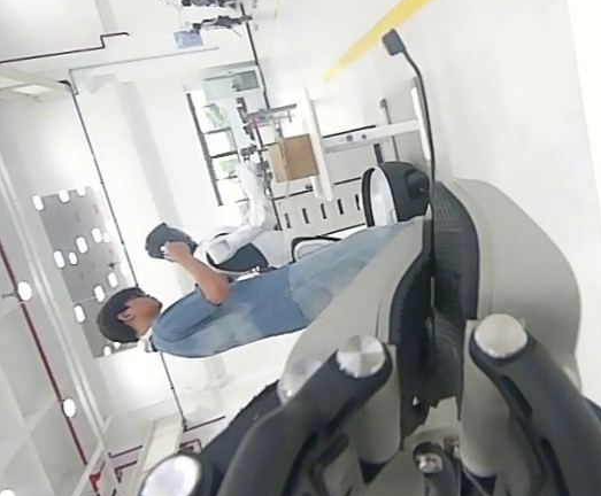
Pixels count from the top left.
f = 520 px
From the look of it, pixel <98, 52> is 6.78 metres from the camera.
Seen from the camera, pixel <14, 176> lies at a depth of 7.10 metres.
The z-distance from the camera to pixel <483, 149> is 2.00 metres.
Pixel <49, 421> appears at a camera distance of 6.61 metres.
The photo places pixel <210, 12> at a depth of 6.43 metres.
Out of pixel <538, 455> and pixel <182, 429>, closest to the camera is pixel <538, 455>.
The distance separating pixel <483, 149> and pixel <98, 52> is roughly 6.00 metres.
